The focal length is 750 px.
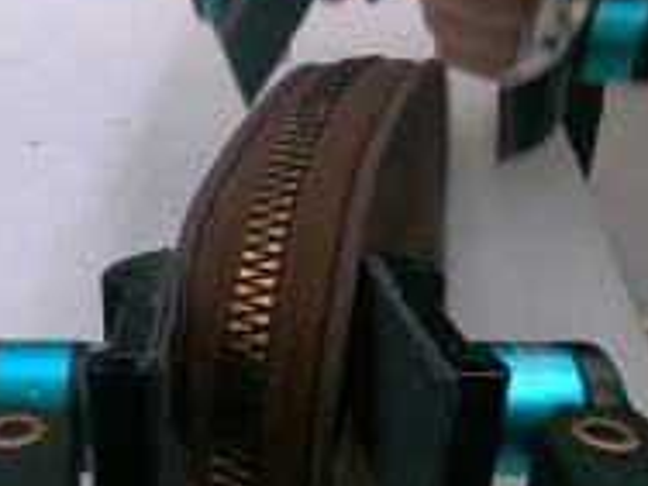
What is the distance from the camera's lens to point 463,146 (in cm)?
30.1

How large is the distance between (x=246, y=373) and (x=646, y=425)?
0.042 metres

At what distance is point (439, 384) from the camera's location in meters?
0.075

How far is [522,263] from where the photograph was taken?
9.82 inches

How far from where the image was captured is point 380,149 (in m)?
0.105

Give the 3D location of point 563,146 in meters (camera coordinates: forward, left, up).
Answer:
(0.317, -0.092, 0.037)

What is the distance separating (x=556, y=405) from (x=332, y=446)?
26mm

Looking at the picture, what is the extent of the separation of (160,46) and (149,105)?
0.049 metres

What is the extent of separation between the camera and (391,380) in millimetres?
88

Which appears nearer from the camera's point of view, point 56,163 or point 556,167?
point 56,163

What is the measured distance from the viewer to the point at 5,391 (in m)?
0.078

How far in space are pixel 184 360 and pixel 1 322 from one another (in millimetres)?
108

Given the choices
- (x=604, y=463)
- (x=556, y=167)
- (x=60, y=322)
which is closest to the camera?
(x=604, y=463)

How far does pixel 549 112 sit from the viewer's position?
152mm

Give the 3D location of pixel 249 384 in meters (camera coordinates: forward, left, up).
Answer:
(0.090, 0.009, -0.017)

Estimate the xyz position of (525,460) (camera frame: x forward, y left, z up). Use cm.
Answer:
(8.3, -2.1, -2.3)

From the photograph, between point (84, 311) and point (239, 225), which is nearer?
point (239, 225)

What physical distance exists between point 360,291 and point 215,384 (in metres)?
0.023

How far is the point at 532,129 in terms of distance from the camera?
0.152 meters

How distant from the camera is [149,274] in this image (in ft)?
0.310

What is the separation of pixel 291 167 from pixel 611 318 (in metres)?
0.166

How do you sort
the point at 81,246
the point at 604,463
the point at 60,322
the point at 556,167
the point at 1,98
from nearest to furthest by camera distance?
the point at 604,463
the point at 60,322
the point at 81,246
the point at 1,98
the point at 556,167
